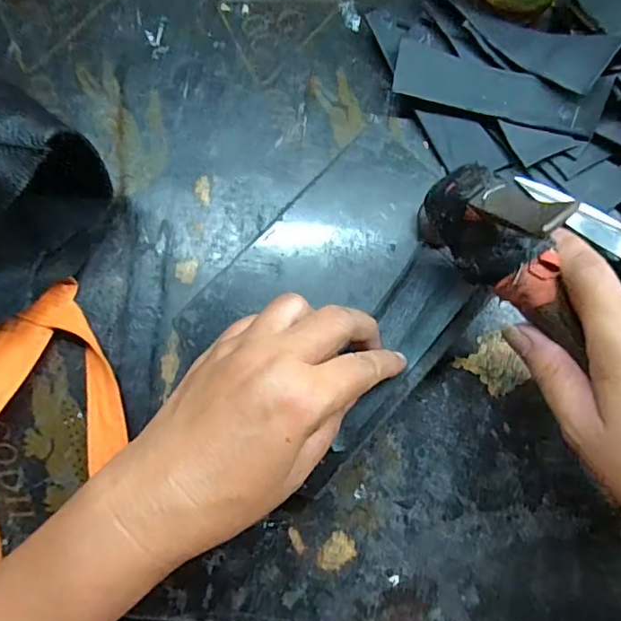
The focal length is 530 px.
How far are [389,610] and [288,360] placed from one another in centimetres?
16.4

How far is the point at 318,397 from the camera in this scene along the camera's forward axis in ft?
0.757

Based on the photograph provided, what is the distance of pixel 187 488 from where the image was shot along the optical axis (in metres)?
0.220

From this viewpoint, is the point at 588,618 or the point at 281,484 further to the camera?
the point at 588,618

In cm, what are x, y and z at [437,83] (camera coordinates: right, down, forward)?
(8.3, -14.8, 34.2)

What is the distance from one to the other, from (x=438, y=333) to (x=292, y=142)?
0.545ft

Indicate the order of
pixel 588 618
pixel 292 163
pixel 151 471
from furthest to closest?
pixel 292 163 > pixel 588 618 > pixel 151 471

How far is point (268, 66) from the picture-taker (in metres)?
0.375

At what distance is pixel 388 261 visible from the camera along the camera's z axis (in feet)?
1.038

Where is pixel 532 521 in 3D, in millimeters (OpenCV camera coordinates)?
(127, 121, 300)

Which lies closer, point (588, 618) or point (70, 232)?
point (588, 618)

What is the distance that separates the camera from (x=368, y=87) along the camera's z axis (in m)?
0.367

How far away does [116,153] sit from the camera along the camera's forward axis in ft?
1.198

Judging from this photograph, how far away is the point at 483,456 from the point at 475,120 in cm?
21.6

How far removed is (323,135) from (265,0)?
0.392 ft

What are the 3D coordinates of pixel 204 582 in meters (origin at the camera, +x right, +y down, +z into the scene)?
(-0.060, 0.153, 0.300)

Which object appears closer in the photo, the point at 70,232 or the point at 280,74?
the point at 70,232

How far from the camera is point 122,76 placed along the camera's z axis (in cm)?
37.8

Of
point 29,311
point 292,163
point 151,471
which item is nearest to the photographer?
point 151,471

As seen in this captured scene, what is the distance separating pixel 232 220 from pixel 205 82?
107 millimetres

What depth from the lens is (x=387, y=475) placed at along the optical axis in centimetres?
31.0

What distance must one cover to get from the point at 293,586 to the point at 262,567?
0.020 meters

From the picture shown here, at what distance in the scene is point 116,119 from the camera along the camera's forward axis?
14.62 inches
